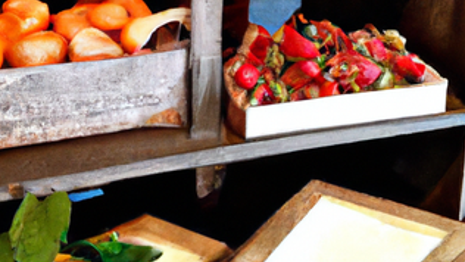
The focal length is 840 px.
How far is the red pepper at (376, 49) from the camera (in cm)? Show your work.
Edge pixels: (370, 37), (383, 61)
Real span ≈ 5.3 cm
Span in pixels = √((383 − 370)² + (61 − 37)²) = 27 px
Depth = focal length × real span / span in pixels = 840 × 5.3 / 27 = 164.9 cm
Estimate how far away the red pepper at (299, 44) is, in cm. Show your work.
Edge pixels: (282, 27), (319, 54)
Real span ≈ 8.8 cm
Span in pixels = √((319 − 282)² + (54 − 27)²) = 46 px
Depth = focal length × real span / span in pixels = 840 × 8.8 / 46 = 160.7 cm
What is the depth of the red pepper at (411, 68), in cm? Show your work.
Edge pixels: (393, 68), (426, 68)
Real span ≈ 6.4 cm
Span in pixels = 426 − 393 = 33 px
Depth = focal length × real span / span in pixels = 840 × 6.4 / 33 = 162.9 cm
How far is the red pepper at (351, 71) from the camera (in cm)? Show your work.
Edge pixels: (328, 71), (381, 71)
Real span ≈ 9.9 cm
Span in pixels = 381 − 328 = 53 px
Depth = focal length × real span / span in pixels = 840 × 9.9 / 53 = 156.9 cm
